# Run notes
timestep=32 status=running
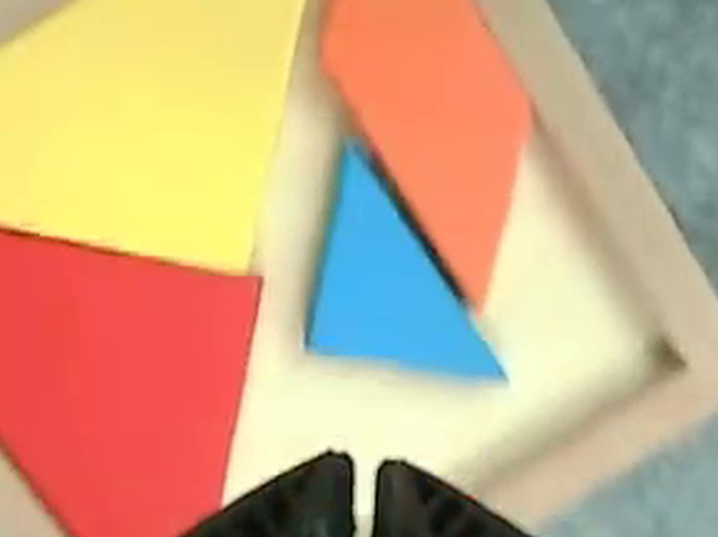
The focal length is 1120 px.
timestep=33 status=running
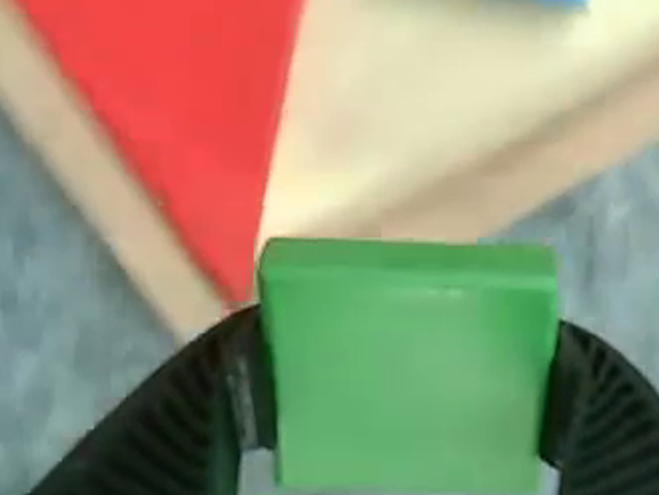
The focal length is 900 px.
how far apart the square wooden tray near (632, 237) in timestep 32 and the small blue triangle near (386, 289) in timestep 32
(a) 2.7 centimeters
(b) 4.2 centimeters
(b)
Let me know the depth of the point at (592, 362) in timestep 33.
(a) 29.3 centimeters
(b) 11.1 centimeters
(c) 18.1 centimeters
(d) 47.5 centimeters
(b)
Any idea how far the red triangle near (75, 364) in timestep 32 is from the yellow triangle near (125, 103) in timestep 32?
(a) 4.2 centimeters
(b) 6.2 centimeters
(a)
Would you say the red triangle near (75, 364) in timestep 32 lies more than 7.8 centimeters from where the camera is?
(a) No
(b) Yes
(b)
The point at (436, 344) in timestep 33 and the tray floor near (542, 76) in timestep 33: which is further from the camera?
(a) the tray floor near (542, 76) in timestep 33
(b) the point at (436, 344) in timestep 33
(a)
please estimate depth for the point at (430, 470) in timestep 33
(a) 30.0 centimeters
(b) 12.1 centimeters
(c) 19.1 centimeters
(b)
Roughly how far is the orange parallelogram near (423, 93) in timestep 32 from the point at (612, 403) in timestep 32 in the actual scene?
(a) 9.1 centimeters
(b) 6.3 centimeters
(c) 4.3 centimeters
(b)
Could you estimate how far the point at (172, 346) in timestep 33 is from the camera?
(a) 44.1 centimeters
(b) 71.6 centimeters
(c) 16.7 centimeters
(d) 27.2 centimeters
(c)
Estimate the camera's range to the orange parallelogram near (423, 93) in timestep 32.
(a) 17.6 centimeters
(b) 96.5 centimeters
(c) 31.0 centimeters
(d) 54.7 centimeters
(a)
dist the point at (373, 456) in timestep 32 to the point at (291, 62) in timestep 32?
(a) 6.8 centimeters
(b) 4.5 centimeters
(a)
